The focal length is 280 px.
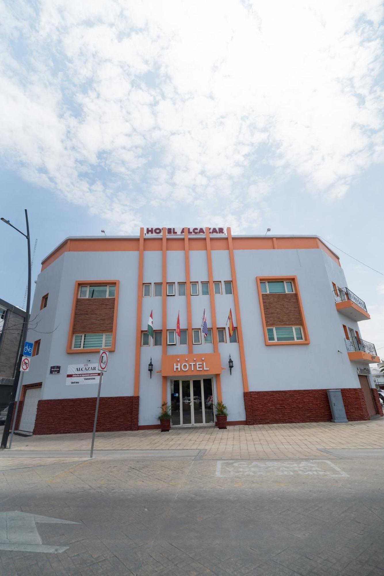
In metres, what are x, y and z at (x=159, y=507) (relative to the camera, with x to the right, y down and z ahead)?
(-0.60, 4.01, 5.10)

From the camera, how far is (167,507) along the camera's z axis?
5102 mm

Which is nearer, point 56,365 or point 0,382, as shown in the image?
point 56,365

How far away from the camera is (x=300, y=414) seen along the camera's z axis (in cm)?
1672

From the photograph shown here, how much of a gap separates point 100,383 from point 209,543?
23.8 ft

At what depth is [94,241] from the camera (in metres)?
20.2

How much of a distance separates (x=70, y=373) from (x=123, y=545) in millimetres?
14803

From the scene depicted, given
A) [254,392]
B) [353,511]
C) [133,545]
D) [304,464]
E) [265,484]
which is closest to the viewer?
[133,545]

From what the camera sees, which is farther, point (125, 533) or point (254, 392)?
point (254, 392)

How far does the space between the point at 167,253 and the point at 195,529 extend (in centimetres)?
1698

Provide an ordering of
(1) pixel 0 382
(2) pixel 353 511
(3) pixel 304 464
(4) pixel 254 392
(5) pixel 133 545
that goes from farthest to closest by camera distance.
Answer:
(1) pixel 0 382
(4) pixel 254 392
(3) pixel 304 464
(2) pixel 353 511
(5) pixel 133 545

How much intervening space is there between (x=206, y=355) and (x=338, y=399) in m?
8.38

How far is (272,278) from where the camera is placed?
19500 mm

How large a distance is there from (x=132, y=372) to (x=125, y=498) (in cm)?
1178

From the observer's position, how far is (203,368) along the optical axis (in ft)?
54.6

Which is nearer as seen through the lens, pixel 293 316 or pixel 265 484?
pixel 265 484

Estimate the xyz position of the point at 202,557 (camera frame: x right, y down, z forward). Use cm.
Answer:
(13, 337, 349)

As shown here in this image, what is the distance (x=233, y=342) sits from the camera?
1795 centimetres

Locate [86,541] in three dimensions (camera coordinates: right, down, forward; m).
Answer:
(-1.49, 3.58, 3.96)

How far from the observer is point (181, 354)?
17.2 m

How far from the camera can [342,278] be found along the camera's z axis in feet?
74.8

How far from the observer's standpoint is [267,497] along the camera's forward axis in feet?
17.9

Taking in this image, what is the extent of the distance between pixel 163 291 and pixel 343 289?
1365 centimetres
